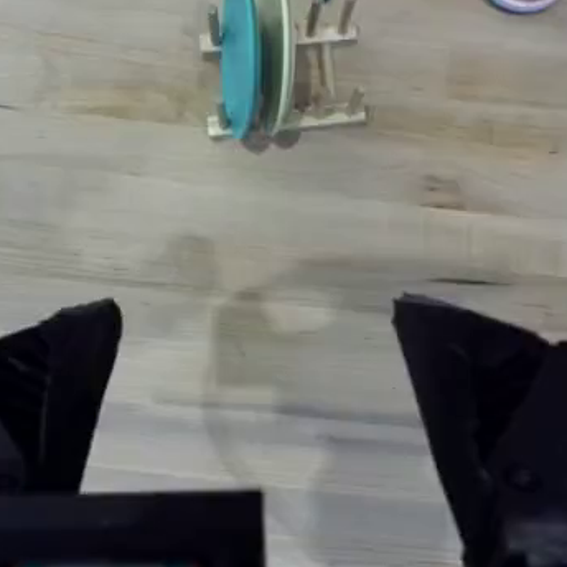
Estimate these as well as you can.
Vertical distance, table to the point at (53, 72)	0.0 cm.
